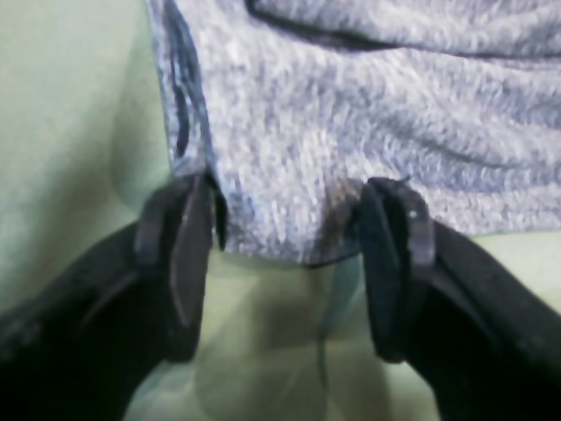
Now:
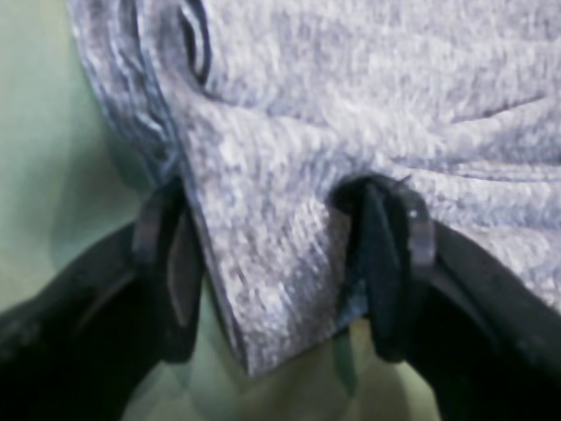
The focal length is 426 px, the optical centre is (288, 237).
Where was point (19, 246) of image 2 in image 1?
[96, 119]
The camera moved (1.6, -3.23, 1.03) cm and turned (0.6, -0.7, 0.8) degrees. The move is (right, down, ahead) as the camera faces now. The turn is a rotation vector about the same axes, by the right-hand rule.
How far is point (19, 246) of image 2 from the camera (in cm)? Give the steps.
Match in image 1: (96, 119)
Lens distortion: small
With the camera's turn undone = (96, 119) rotated by (-0.6, 0.7, -0.8) degrees = (101, 127)
Parallax in y = 127 - 246 = -119 px
Pixels from centre = 127 - 237 = -110 px
Depth = (focal length * move down - pixels from centre * move ahead) / parallax = (426 * (-3.23) - (-110) * 1.03) / (-119) = (-1375.98 - (-113.3)) / (-119) = -1262.68 / (-119) = 10.6 cm
